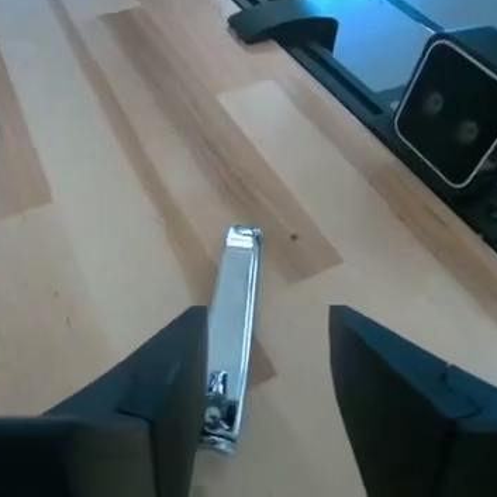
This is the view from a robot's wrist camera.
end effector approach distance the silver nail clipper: 31 millimetres
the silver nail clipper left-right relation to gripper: left
